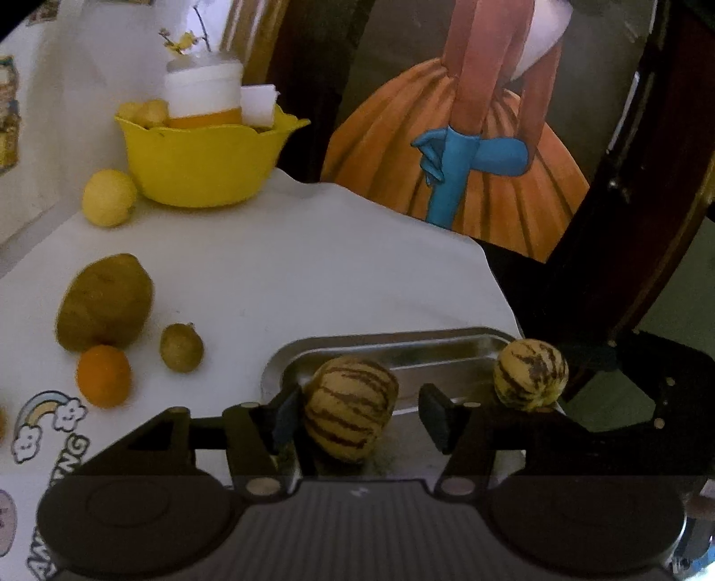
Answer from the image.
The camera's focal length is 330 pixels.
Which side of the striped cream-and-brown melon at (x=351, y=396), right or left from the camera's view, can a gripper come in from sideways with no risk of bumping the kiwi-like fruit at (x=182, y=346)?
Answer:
right
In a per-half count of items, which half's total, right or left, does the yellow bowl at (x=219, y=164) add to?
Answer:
left
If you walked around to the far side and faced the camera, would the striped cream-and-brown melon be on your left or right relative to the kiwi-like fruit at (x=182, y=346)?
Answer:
left
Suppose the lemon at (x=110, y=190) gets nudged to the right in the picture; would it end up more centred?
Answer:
yes
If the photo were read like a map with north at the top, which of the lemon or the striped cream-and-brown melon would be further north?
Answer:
the lemon
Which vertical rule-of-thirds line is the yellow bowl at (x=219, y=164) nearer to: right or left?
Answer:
left
